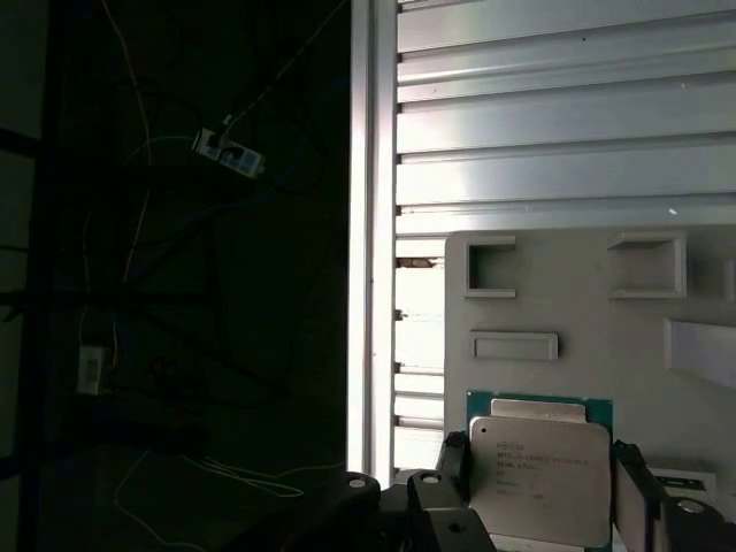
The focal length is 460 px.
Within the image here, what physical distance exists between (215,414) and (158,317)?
0.325m

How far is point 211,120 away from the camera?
4.299ft

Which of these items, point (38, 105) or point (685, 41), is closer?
point (685, 41)

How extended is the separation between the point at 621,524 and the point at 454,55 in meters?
0.320

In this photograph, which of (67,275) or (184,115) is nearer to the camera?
(184,115)

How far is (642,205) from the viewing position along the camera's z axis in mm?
302

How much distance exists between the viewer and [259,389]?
1248 millimetres

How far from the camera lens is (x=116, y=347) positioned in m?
1.379

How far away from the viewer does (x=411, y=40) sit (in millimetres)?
349

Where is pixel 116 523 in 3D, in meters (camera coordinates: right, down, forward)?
(-0.761, 0.730, 1.376)

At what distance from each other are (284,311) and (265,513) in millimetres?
559

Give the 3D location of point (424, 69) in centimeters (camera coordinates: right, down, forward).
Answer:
(4.5, -16.4, 34.6)

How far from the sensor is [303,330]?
121.8 centimetres

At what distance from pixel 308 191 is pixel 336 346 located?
1.379 feet

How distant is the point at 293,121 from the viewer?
124.3cm

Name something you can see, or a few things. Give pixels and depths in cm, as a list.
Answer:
- small flat square cpu [541,477]: 14.5 cm

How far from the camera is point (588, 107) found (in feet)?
1.028

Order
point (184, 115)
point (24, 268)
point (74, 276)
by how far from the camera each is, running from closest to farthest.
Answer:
point (24, 268) → point (184, 115) → point (74, 276)
